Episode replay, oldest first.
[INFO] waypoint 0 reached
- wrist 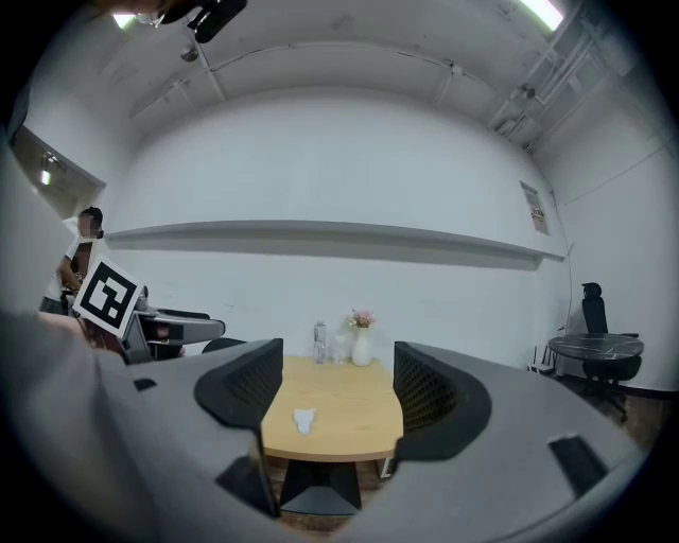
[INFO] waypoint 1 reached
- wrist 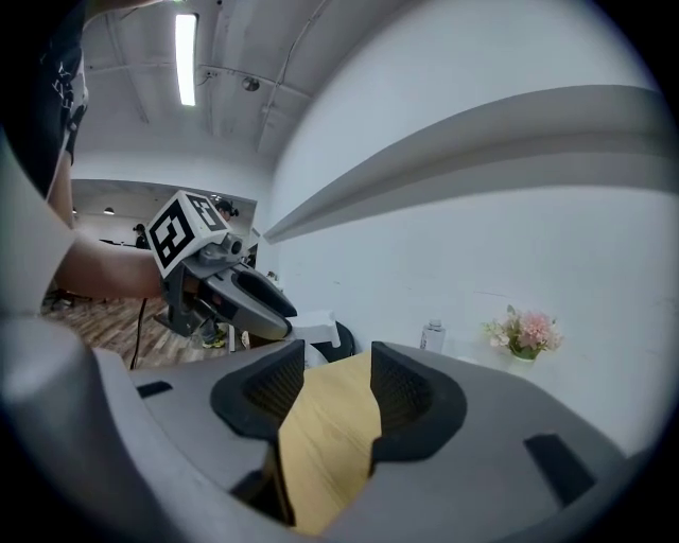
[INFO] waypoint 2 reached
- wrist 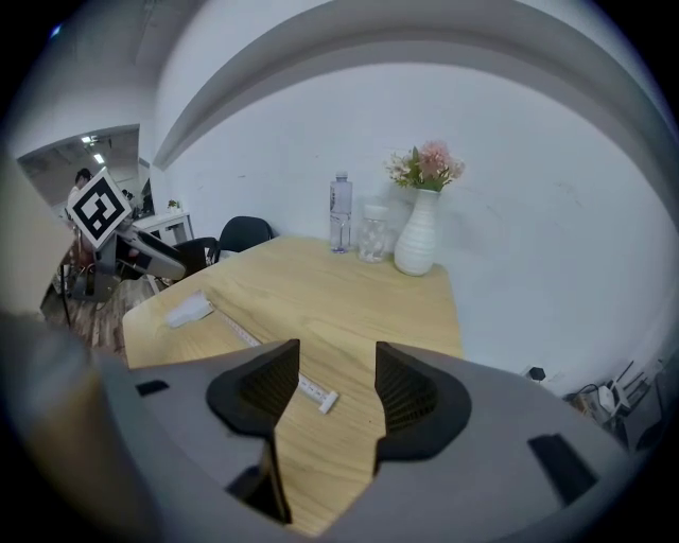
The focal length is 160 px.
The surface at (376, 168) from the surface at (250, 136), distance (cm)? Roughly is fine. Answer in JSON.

{"value_cm": 61}

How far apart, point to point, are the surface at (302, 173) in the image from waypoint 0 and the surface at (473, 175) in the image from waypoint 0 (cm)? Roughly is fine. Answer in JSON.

{"value_cm": 129}

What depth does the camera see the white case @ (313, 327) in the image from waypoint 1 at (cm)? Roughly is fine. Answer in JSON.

{"value_cm": 16}

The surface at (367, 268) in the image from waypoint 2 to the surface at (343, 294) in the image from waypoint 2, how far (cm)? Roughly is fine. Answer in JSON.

{"value_cm": 13}

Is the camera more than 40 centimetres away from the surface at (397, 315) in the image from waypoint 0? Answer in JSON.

{"value": true}

